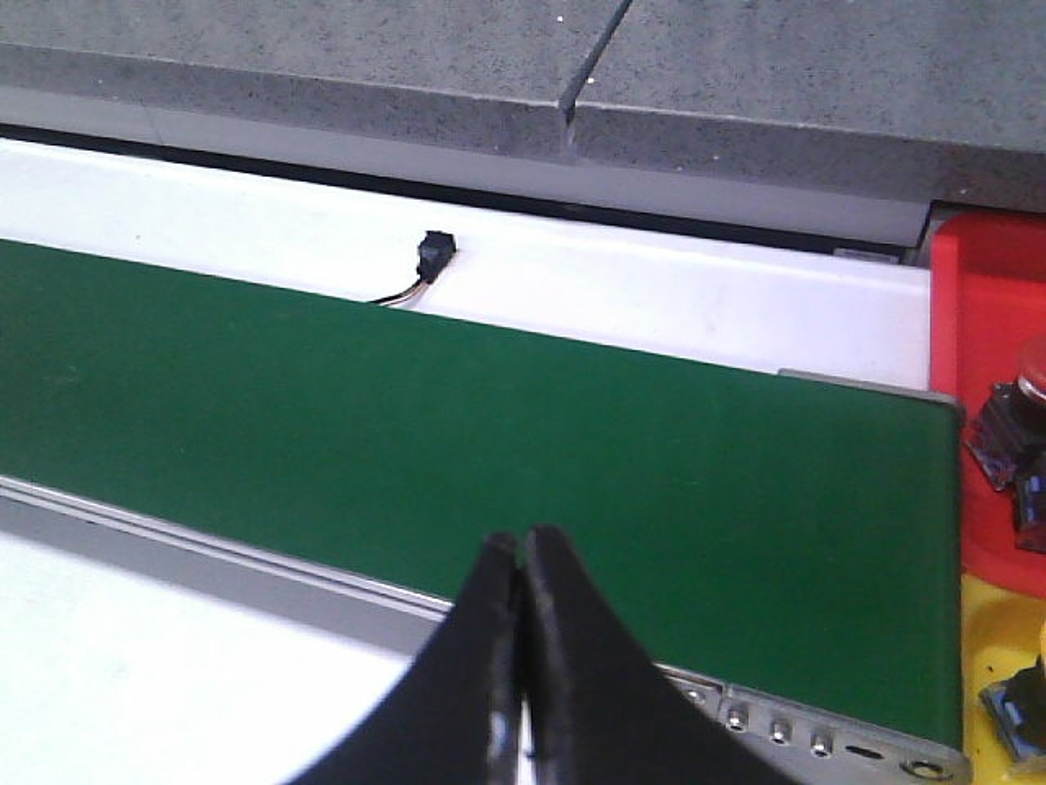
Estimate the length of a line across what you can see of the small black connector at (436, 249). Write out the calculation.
True size ≈ 3.8 cm
Endpoints: (419, 277), (447, 232)
Size in the image = √((447 - 419)² + (277 - 232)²) = 53 px
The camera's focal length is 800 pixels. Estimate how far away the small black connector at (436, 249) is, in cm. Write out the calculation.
Distance = focal length · true size / size in the image = 800 · 3.8 / 53 = 57.4 cm
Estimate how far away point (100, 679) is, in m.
0.381
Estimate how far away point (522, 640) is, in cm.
9.2
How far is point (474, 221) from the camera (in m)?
0.588
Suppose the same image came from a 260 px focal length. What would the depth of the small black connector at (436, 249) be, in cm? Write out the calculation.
Distance = focal length · true size / size in the image = 260 · 3.8 / 53 = 18.6 cm
